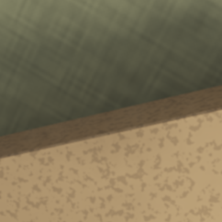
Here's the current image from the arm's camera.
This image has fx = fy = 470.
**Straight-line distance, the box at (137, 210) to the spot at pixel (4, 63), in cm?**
11.0 centimetres.

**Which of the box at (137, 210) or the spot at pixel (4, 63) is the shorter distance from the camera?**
The box at (137, 210).

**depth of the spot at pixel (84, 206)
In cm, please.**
18.8 centimetres.

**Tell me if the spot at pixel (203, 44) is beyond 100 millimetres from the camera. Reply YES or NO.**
YES.

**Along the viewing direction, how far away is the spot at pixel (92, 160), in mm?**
183 millimetres.

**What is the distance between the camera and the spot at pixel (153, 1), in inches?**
8.7 inches.

